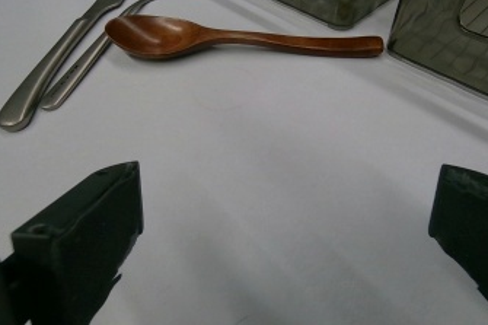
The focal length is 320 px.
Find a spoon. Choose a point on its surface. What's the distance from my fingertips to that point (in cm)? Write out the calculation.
Where the fingertips would meet: pixel (278, 168), depth ≈ 11.2 cm
Spoon: pixel (153, 37), depth ≈ 20.8 cm
Ahead = object depth − fingertip depth = 20.8 − 11.2 = 9.6 cm
Right of the fingertips ≈ -7.4 cm
Down from the fingertips ≈ -8.1 cm
Distance = √(ahead² + right² + down²) = √(9.6² + (-7.4)² + (-8.1)²) = 14.6 cm
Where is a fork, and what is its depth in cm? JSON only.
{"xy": [66, 86], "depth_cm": 20.1}
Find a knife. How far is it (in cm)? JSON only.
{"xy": [18, 110], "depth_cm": 18.8}
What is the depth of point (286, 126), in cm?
17.1
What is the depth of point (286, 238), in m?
0.134
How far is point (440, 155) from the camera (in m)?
0.153
